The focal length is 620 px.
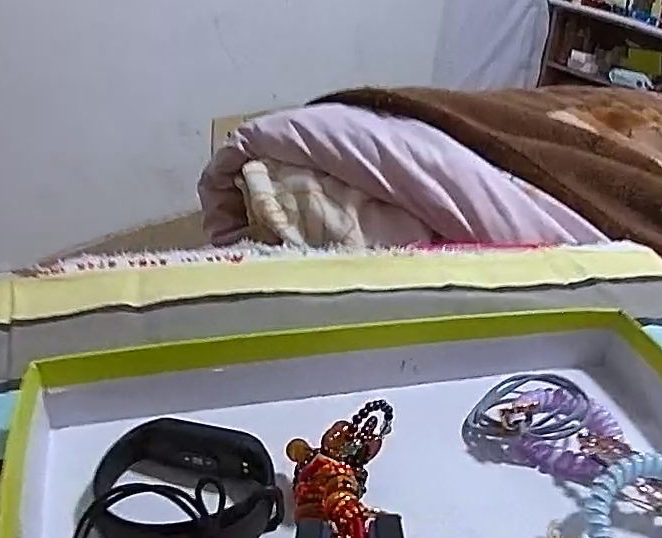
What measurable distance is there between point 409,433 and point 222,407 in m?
0.078

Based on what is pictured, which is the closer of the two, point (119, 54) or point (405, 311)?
point (405, 311)

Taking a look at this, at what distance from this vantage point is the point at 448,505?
211 millimetres

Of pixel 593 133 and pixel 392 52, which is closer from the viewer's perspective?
pixel 593 133

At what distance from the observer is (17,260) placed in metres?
1.143

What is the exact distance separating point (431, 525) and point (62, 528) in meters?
0.131

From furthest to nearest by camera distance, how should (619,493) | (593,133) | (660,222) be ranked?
(593,133) > (660,222) > (619,493)

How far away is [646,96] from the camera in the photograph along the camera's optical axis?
50.89 inches

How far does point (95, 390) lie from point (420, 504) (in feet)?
0.436

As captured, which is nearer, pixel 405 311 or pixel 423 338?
pixel 423 338

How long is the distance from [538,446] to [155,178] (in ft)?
3.975

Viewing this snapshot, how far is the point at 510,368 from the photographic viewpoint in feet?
0.934

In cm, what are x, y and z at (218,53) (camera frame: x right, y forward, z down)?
(-24.7, 129.7, -48.6)

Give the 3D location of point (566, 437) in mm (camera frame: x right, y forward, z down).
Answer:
(99, 237, 68)

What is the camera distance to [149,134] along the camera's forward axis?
1.259 meters

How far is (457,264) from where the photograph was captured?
0.380 m

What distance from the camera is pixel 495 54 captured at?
2030mm

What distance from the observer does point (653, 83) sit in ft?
6.945

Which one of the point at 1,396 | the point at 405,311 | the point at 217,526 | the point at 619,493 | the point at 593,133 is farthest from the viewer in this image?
the point at 593,133

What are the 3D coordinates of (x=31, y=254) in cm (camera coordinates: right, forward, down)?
(-61.4, 116.3, -4.9)

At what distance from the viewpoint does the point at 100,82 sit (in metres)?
1.132

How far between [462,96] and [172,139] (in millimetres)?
791

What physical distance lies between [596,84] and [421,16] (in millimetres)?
901
